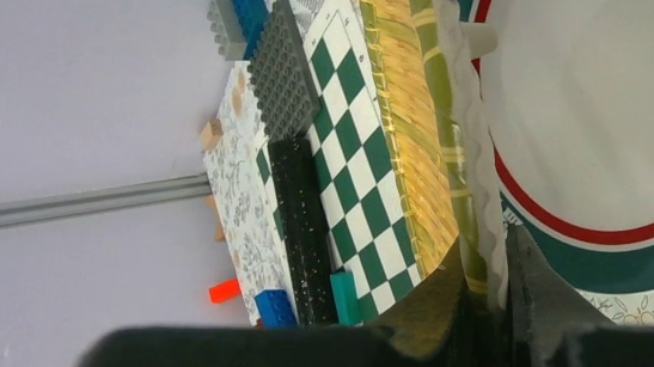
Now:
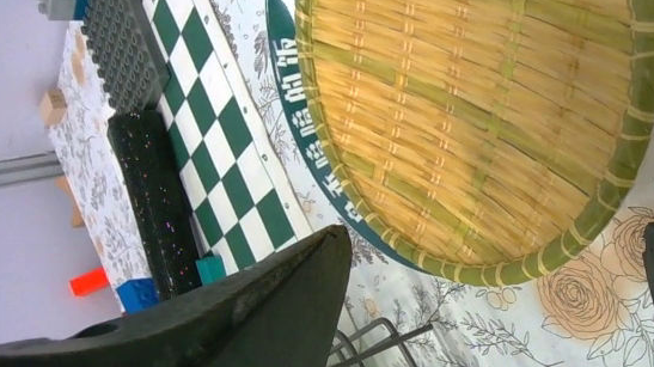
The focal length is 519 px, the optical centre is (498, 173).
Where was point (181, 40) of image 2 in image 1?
[335, 76]
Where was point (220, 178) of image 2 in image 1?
[359, 200]
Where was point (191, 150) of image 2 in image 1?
[334, 173]
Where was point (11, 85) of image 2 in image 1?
[183, 115]
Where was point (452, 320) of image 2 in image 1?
hidden
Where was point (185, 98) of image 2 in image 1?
[334, 128]
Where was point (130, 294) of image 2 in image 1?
[266, 304]
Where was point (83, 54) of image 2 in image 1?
[243, 89]
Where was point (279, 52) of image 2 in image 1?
hidden
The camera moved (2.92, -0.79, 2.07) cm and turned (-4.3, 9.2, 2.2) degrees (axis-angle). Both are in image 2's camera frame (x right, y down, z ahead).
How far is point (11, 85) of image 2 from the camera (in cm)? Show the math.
Match in image 1: (183, 115)
Lens distortion: too large to triangulate
Depth ≈ 62.2 cm
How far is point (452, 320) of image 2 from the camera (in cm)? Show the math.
Match in image 1: hidden, so can't triangulate
Depth ≈ 27.6 cm
